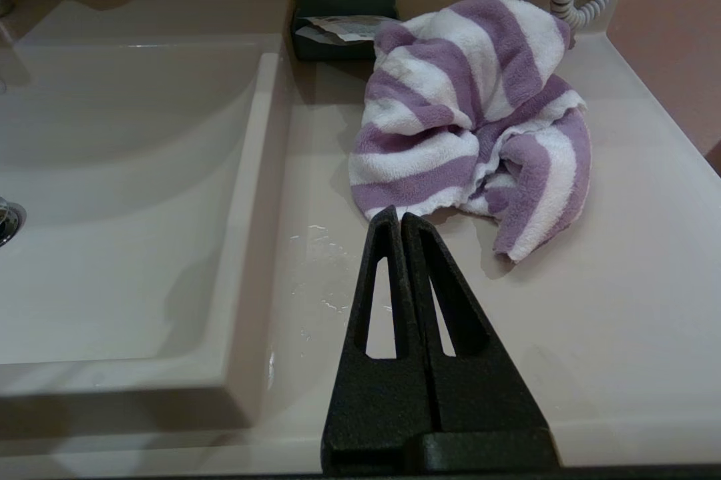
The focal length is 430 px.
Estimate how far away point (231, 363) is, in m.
0.206
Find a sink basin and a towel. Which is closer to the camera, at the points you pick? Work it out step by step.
Sink basin: at (122, 135), depth ≈ 41.7 cm
Towel: at (472, 141), depth ≈ 31.3 cm
Comparison: 31.3 < 41.7
Closer: towel
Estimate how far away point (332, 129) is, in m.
0.380
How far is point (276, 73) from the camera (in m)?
0.348
